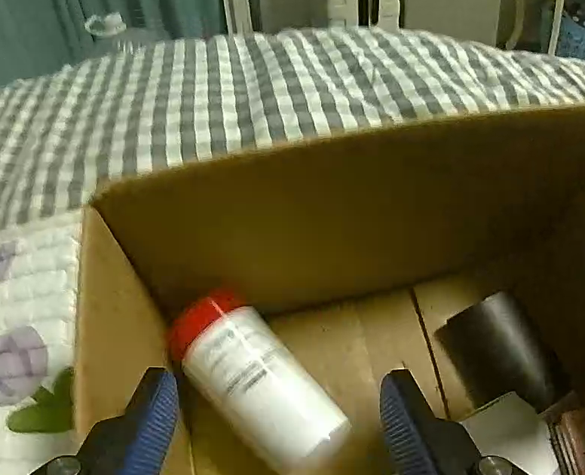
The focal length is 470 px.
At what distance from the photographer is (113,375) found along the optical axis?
0.120 meters

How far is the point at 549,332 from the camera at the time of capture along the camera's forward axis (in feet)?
0.687

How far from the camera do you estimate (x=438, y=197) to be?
0.575ft

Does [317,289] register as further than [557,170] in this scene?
Yes

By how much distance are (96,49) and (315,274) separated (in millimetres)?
1386

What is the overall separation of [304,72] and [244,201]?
20.3 centimetres

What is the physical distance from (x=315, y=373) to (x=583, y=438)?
12.4 centimetres

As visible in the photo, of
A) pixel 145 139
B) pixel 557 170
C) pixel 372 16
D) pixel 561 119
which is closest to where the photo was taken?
pixel 561 119

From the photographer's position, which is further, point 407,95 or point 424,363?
point 407,95

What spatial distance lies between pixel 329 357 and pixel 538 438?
0.337 feet

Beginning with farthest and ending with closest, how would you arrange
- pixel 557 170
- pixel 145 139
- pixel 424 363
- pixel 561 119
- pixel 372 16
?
pixel 372 16 → pixel 145 139 → pixel 424 363 → pixel 557 170 → pixel 561 119

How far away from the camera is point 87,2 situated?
5.839 feet

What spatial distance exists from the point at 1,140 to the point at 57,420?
0.250m

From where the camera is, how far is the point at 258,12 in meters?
1.902

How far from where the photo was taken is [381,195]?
16.7 cm

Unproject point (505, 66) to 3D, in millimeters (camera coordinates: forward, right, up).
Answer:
(359, 188, 152)

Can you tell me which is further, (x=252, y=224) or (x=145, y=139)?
(x=145, y=139)

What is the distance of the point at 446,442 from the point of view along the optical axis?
0.081m

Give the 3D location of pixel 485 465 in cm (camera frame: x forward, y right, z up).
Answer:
(7.2, 3.6, -4.1)

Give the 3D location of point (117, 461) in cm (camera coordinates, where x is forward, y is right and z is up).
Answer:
(7.6, -3.3, -4.2)

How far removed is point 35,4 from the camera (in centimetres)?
156.1

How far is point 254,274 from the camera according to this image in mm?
190

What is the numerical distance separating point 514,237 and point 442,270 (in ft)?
0.137
